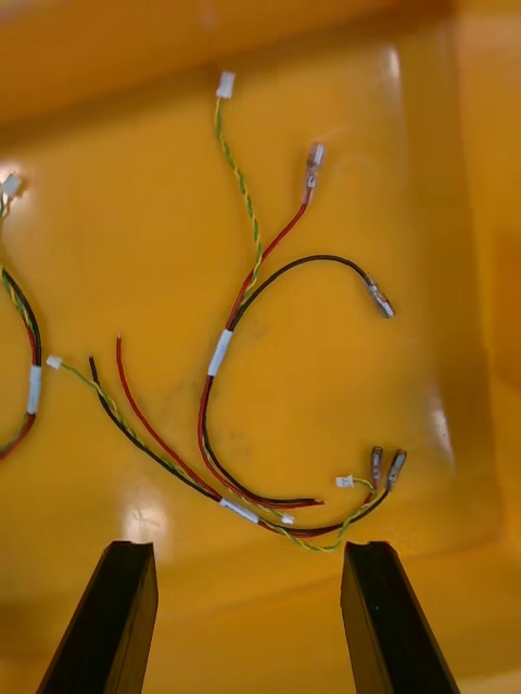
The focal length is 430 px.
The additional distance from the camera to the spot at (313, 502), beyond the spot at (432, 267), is 35 millimeters.
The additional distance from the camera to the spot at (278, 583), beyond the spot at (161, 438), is 35 millimeters.
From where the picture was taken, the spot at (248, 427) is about 212 millimeters away.
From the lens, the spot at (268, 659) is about 225 millimeters away.
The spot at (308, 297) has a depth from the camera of 194 millimeters.
